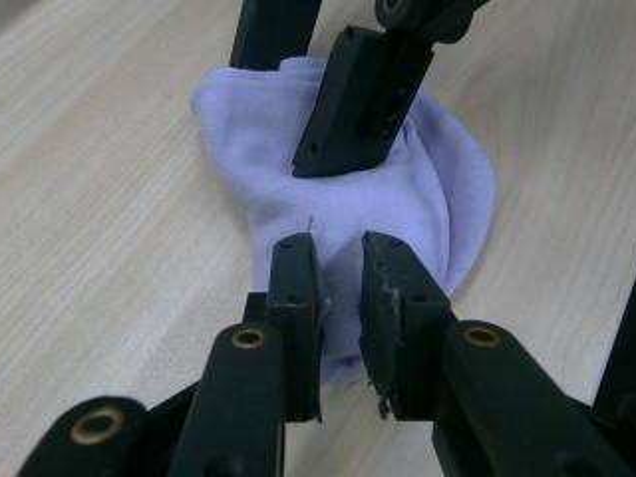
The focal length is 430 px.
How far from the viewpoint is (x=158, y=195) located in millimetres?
140

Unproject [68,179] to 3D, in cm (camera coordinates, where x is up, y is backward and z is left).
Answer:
(2.0, -14.1, 8.3)

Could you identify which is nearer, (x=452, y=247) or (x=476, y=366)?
(x=476, y=366)

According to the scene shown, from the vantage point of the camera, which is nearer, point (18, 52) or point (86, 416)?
point (86, 416)

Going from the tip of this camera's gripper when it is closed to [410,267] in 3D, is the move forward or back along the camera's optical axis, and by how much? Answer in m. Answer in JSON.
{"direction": "back", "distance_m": 0.034}

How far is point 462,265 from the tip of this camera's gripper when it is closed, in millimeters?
37

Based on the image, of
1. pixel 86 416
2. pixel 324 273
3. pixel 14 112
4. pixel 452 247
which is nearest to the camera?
pixel 86 416

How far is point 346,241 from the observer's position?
0.10 meters

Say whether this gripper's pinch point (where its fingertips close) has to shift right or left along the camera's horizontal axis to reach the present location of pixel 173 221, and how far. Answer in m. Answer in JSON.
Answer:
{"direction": "left", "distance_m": 0.052}

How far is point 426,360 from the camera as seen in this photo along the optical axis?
0.234ft

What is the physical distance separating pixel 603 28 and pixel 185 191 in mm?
179

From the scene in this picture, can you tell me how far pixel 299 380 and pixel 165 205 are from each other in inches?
3.51

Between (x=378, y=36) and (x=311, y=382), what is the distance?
2.67 inches

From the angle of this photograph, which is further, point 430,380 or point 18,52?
point 18,52

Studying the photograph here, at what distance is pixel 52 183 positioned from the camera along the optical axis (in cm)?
14.0

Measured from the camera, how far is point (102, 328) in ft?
0.40

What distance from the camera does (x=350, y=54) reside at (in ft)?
0.29

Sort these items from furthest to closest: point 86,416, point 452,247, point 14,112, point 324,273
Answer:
point 14,112, point 452,247, point 324,273, point 86,416

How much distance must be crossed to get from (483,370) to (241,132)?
76mm

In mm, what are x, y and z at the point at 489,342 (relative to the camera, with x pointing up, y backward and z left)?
(-16, -66, -26)

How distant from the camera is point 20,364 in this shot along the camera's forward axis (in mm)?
118

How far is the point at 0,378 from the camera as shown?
0.12m

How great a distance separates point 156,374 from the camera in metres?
0.12

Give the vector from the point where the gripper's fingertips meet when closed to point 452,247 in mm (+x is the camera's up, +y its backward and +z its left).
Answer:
(5, -8, -31)

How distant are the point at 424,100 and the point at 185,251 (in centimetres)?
8.8

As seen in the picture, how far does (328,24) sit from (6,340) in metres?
0.16

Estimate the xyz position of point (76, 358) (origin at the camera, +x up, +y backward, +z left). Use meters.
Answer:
(-0.034, -0.119, 0.068)
